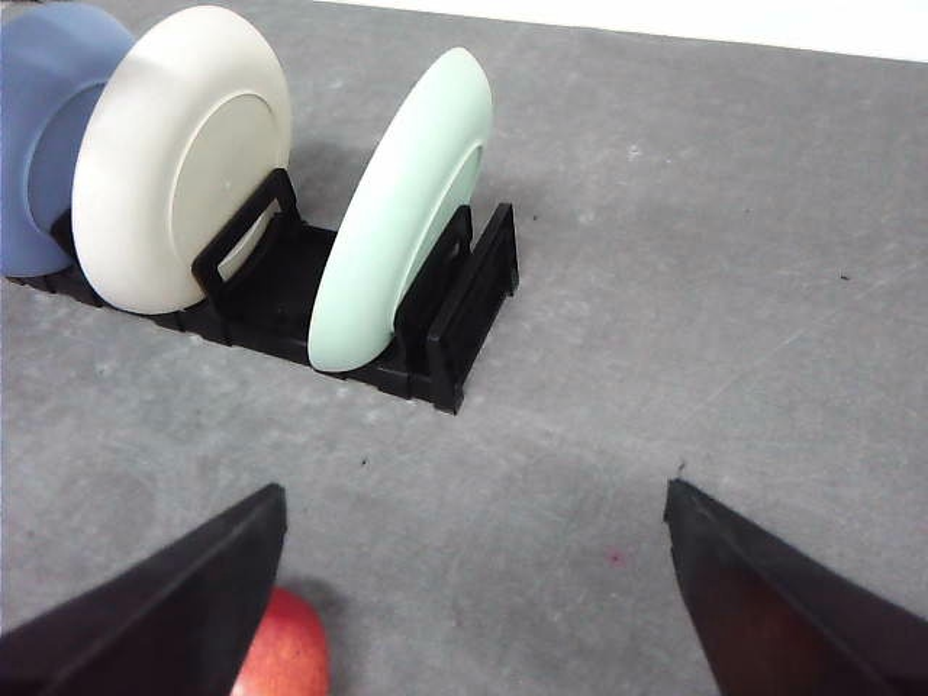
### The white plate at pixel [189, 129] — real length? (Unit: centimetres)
Estimated 18.3 centimetres.

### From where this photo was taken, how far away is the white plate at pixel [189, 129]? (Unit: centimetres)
Close to 37.4 centimetres.

